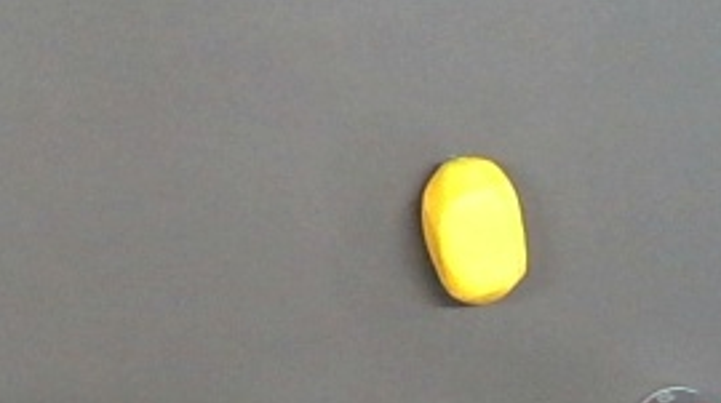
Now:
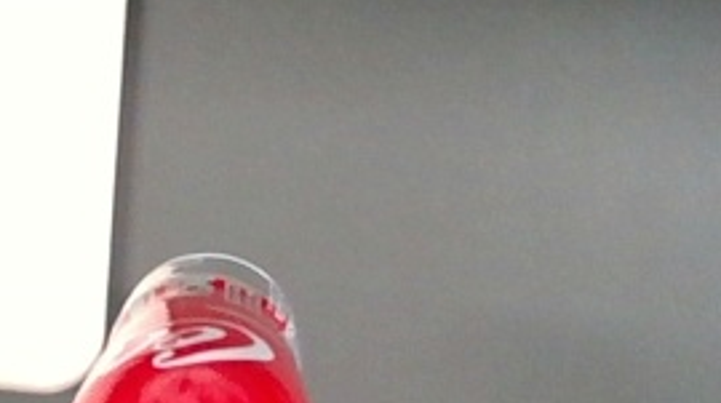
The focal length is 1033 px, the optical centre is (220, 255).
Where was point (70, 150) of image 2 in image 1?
out of view
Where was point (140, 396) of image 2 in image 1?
out of view
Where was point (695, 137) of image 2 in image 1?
out of view
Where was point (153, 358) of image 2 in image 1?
out of view
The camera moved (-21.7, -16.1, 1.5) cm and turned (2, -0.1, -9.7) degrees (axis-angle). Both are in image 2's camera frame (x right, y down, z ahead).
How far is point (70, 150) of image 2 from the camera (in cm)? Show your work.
Match in image 1: out of view, so can't triangulate
Depth by eye ≈ 54.5 cm
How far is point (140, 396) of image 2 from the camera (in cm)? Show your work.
Match in image 1: out of view, so can't triangulate
Depth by eye ≈ 16.1 cm
